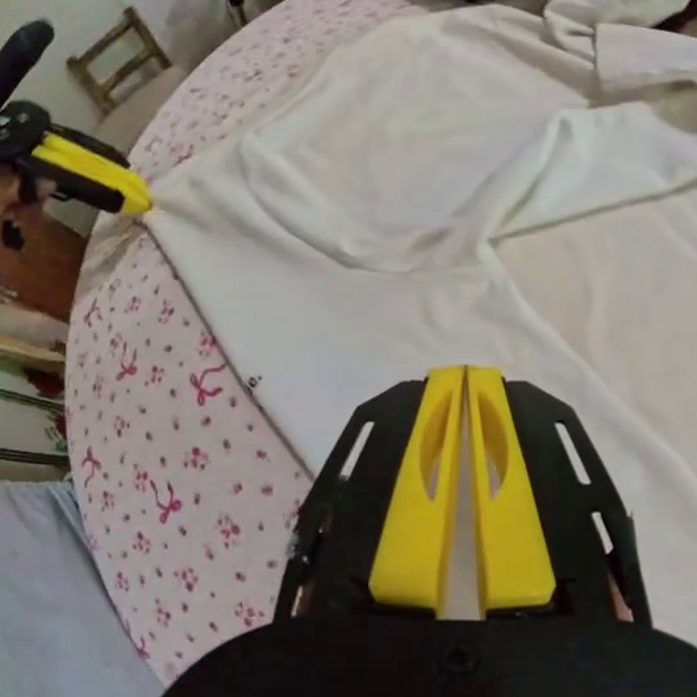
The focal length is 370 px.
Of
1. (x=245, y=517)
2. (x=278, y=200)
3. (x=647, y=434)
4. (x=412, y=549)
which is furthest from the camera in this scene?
(x=278, y=200)

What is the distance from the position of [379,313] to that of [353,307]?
0.018 m

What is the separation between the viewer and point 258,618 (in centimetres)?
20.1

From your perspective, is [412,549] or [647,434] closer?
[412,549]

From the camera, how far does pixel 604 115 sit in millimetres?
219

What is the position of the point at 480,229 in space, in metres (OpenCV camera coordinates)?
(0.081, -0.078, 0.220)

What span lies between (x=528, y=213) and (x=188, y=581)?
34.4cm

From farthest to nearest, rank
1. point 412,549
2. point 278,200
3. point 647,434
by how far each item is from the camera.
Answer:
point 278,200 → point 647,434 → point 412,549

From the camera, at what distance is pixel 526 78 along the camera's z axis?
0.256 metres

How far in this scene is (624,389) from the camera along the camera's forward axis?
16.2cm

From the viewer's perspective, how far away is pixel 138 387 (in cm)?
28.7

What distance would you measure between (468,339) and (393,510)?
14.6 centimetres

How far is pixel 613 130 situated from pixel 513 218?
0.431 ft

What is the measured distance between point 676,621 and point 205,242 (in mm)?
420

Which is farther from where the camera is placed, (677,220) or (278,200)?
(278,200)

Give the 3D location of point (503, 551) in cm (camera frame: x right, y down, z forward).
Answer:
(2.7, 3.8, 5.8)

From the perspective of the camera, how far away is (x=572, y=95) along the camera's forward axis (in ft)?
0.771

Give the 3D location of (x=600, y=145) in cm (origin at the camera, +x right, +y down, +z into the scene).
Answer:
(17.8, -16.1, 21.2)

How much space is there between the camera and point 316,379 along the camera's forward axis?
0.227 meters

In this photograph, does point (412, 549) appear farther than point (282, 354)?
No

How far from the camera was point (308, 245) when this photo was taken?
262 mm

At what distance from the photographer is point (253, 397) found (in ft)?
0.796

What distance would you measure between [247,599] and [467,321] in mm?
223
